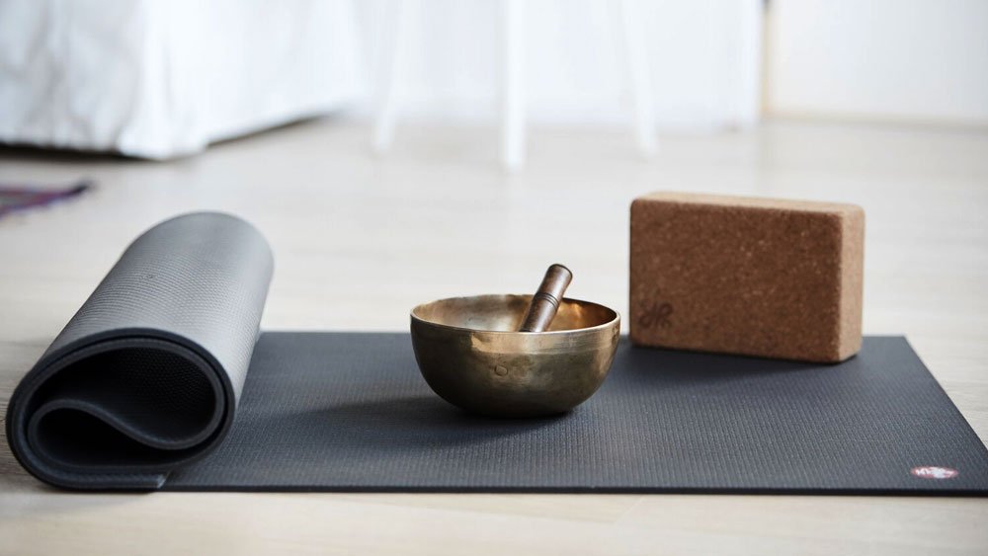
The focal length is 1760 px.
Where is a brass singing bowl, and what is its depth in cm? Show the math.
Location: (512, 357)
Endpoints: (413, 347), (613, 358)
Apparent span = √((613 - 413)² + (358 - 347)²) = 200 px
Physical span ≈ 17.4 cm
Distance from the camera = focal length · physical span / apparent span = 1760 · 17.4 / 200 = 153.1 cm
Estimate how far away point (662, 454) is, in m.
1.484
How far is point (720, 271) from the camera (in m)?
1.805
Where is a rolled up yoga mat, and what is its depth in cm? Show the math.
Location: (147, 359)
Endpoints: (50, 482), (252, 227)
Apparent span = √((252 - 50)² + (482 - 227)²) = 325 px
Physical span ≈ 27.2 cm
Distance from the camera = focal length · physical span / apparent span = 1760 · 27.2 / 325 = 147.3 cm
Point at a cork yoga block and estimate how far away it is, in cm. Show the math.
Location: (746, 276)
Endpoints: (631, 264), (861, 287)
Apparent span = √((861 - 631)² + (287 - 264)²) = 231 px
Physical span ≈ 23.5 cm
Distance from the camera = focal length · physical span / apparent span = 1760 · 23.5 / 231 = 179.0 cm
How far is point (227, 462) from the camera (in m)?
1.472
